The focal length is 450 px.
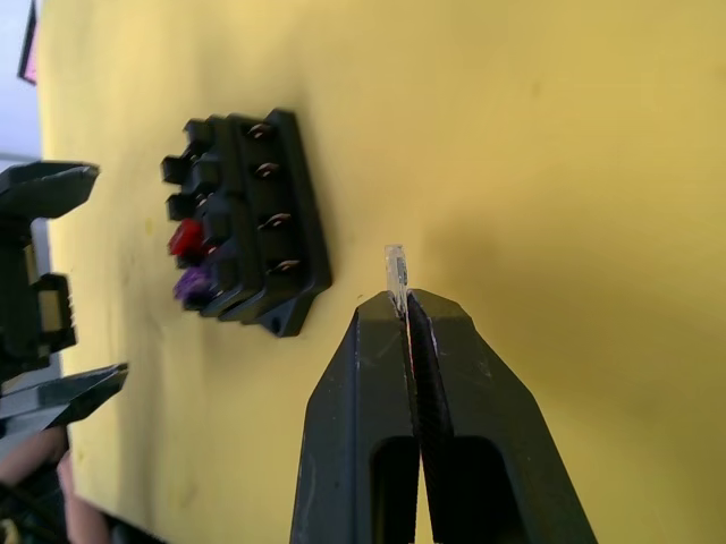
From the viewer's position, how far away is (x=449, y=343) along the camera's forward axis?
0.244 feet

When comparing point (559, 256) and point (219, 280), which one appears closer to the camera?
point (559, 256)

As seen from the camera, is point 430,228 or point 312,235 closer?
point 430,228

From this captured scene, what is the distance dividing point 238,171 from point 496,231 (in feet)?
0.30

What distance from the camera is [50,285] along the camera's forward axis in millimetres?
209

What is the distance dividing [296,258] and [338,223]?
0.059 ft

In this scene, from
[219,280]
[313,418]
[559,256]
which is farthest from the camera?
[219,280]

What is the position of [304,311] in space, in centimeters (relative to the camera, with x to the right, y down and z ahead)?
(-2.0, 1.4, 15.2)

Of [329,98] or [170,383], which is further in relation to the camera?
[170,383]

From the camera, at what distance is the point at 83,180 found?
179mm

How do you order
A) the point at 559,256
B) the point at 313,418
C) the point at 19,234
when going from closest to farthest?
the point at 313,418 → the point at 559,256 → the point at 19,234

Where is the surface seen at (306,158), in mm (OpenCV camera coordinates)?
(-20, -38, 152)

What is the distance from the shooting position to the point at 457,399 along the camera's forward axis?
0.210 ft

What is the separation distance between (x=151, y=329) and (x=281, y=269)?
0.17 meters

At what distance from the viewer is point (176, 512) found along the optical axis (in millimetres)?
243

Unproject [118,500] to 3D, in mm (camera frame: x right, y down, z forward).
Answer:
(-183, 171, 326)

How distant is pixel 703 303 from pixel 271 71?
155mm

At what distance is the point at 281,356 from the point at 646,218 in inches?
4.95

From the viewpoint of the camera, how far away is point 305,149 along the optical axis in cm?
15.2

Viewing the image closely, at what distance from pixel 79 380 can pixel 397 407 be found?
6.11 inches

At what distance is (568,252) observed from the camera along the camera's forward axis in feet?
0.28

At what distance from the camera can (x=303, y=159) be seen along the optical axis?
153 mm

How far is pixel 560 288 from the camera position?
87mm
